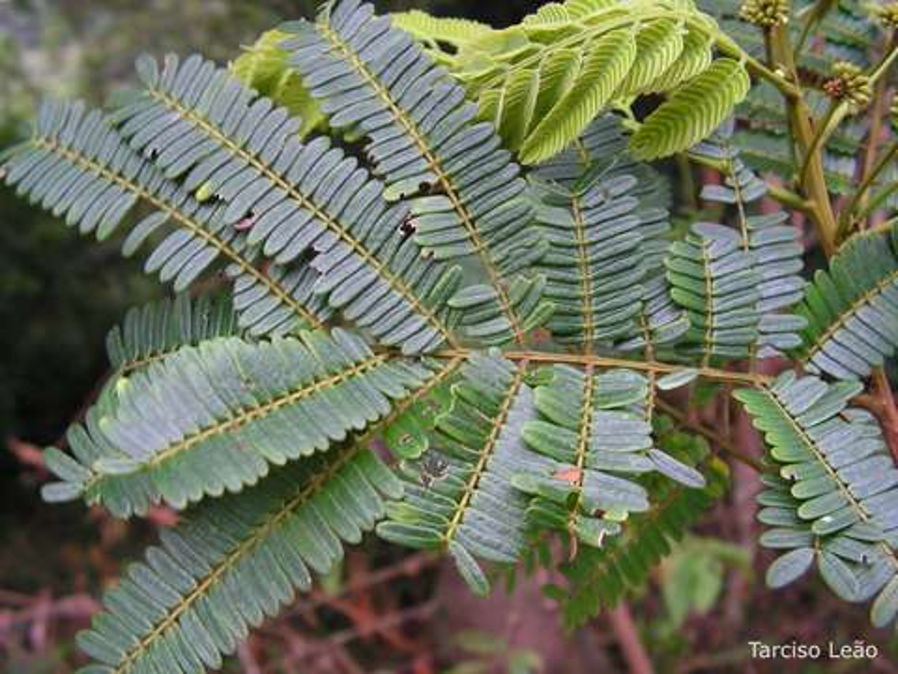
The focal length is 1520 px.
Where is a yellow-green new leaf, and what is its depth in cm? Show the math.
Position in the image: (582, 96)
Endpoints: (530, 161), (633, 34)
Span in the image = √((633 − 530)² + (161 − 34)²) = 164 px
Actual span ≈ 3.1 cm
Depth = focal length × actual span ÷ span in the image = 1520 × 3.1 ÷ 164 = 28.7 cm
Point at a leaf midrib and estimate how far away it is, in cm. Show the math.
Position in the image: (438, 175)
Endpoints: (322, 25), (521, 343)
Span in the image = √((521 − 322)² + (343 − 25)²) = 375 px
Actual span ≈ 7.4 cm
Depth = focal length × actual span ÷ span in the image = 1520 × 7.4 ÷ 375 = 30.0 cm
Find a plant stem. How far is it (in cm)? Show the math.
Position in the image: (616, 364)
Endpoints: (436, 352), (769, 379)
Span in the image = √((769 − 436)² + (379 − 352)²) = 334 px
Actual span ≈ 6.6 cm
Depth = focal length × actual span ÷ span in the image = 1520 × 6.6 ÷ 334 = 30.0 cm
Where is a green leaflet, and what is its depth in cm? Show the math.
Position in the image: (227, 416)
Endpoints: (47, 487), (425, 367)
Span in the image = √((425 − 47)² + (487 − 367)²) = 397 px
Actual span ≈ 7.1 cm
Depth = focal length × actual span ÷ span in the image = 1520 × 7.1 ÷ 397 = 27.2 cm
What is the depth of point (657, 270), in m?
0.30
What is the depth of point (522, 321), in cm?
29.7
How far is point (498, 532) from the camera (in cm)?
26.9
